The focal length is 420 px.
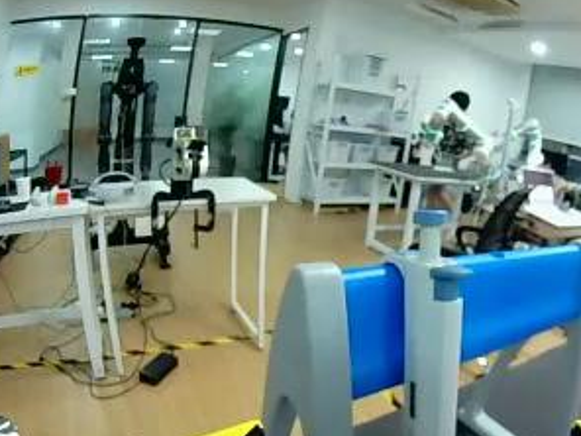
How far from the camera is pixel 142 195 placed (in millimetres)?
1636

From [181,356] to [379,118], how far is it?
12.766ft

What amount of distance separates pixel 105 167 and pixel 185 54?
304.9cm

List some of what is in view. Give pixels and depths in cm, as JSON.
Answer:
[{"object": "pipette", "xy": [432, 370], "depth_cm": 19.2}]

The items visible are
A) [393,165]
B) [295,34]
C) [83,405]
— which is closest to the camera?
[83,405]

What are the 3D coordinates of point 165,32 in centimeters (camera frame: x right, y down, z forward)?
(-181.4, -246.6, 506.7)

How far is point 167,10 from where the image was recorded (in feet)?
16.133

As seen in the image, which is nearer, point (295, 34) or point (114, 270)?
point (114, 270)

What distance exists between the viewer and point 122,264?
2.927 m

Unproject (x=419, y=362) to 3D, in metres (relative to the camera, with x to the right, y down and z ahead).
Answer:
(0.064, 0.074, 0.197)

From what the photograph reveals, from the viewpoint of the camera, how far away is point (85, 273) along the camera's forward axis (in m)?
1.527

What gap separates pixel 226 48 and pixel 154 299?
13.498 ft

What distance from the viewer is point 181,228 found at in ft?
12.528

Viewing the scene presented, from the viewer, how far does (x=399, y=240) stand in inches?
150.35

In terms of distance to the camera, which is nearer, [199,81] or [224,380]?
[224,380]

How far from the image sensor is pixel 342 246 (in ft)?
11.754

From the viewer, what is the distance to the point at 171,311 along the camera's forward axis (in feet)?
7.560

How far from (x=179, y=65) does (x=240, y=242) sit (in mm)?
3054
